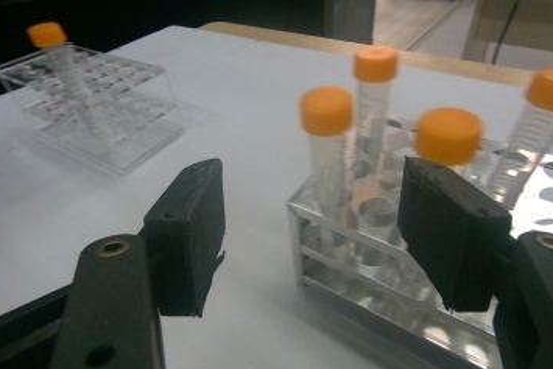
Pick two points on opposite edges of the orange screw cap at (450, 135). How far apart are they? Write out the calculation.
True span ≈ 1.9 cm
Endpoints: (418, 127), (477, 143)
Span in the image = √((477 − 418)² + (143 − 127)²) = 61 px
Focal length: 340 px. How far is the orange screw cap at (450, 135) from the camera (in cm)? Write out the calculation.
Distance = focal length × true span / span in the image = 340 × 1.9 / 61 = 10.6 cm
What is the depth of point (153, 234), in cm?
7.3
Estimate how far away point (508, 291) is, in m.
0.071
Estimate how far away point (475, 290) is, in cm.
7.9
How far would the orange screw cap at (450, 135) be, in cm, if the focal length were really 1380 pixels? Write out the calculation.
Distance = focal length × true span / span in the image = 1380 × 1.9 / 61 = 43.0 cm
